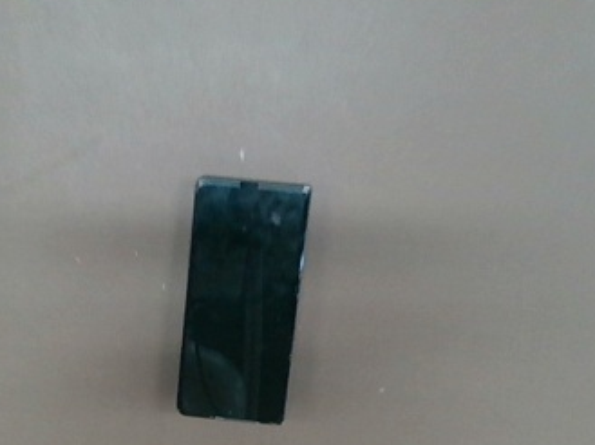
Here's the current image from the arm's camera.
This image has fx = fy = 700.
Judge whether point [4, 129] lies more than 39 in away from the camera. Answer: no
depth from camera for point [236, 20]
Roughly is fine. Answer: The camera sees point [236, 20] at a depth of 17 in.
Based on this photo, what's the distance between point [310, 158] and point [4, 129]? Roughly is fine. Answer: As the crow flies, point [310, 158] to point [4, 129] is 7 in.
So how far away from us is point [252, 210] in this picture? Roughly is fine. Answer: By my estimate, point [252, 210] is 17 in from the camera.
What's the depth to point [310, 158]? Roughly is fine. Answer: The distance between the lens and point [310, 158] is 17 in.
Guess how far point [109, 187] is from the lens. Roughly is fine. Answer: Relative to the camera, point [109, 187] sits at a depth of 17 in.
Camera-to-point [550, 402] range? Roughly is fine. Answer: Point [550, 402] lies at roughly 19 in from the camera.
